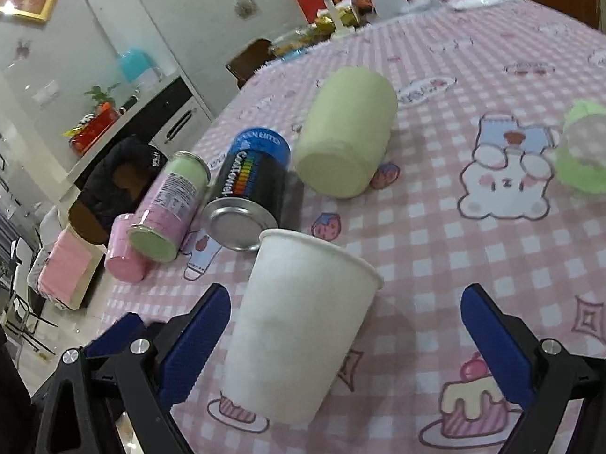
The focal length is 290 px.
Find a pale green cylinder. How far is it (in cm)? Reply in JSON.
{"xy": [346, 140], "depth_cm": 19.8}
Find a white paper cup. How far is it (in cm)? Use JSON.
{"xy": [299, 322], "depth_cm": 11.2}
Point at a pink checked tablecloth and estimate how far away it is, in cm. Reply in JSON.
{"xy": [510, 256], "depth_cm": 15.2}
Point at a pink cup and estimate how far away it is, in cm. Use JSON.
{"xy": [124, 252], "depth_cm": 26.3}
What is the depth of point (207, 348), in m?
0.087
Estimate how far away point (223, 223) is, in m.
0.208
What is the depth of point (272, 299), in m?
0.116
